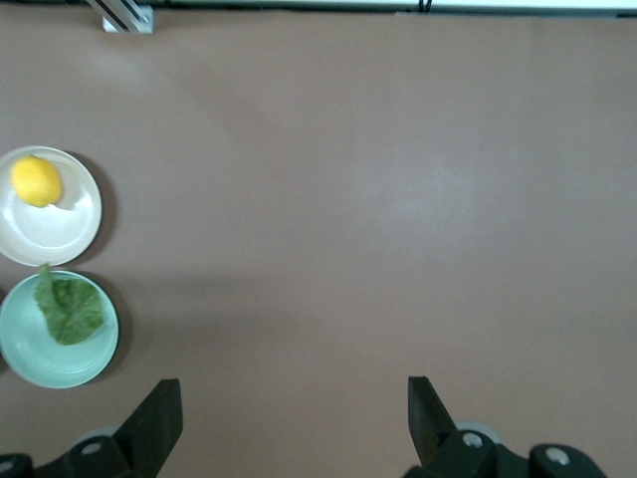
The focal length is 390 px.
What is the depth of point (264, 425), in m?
0.678
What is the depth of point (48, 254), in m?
0.648
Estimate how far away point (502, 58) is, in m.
0.646
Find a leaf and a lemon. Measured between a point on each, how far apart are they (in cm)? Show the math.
Leaf: pixel (70, 303), depth ≈ 64.3 cm
Lemon: pixel (36, 181), depth ≈ 59.3 cm
Difference across the image ≈ 19.8 cm
Depth difference = 64.3 - 59.3 = 5.0 cm
Straight-line distance = sqrt(difference across the image^2 + depth difference^2) = sqrt(19.8^2 + 5.0^2) = 20.4 cm
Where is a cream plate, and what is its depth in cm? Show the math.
Position in the image: (52, 234)
Edge pixels: (50, 147), (50, 263)
Size in pixels = 263 - 147 = 116 px
Actual size ≈ 19.4 cm
Distance = focal length * actual size / size in pixels = 390 * 19.4 / 116 = 65.2 cm
